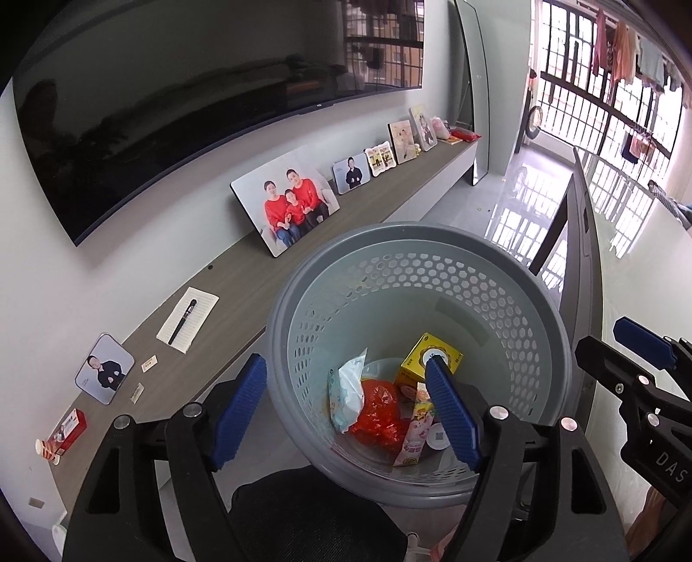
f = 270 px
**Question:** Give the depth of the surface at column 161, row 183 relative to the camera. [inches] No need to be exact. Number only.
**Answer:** 19

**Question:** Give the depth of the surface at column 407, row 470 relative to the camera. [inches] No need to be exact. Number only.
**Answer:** 11

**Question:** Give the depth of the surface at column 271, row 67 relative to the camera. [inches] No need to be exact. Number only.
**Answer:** 18

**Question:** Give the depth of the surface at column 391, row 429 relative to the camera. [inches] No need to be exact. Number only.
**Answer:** 12

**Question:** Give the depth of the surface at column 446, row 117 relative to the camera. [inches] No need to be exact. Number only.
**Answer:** 59

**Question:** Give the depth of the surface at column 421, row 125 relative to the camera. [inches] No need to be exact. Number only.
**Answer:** 44

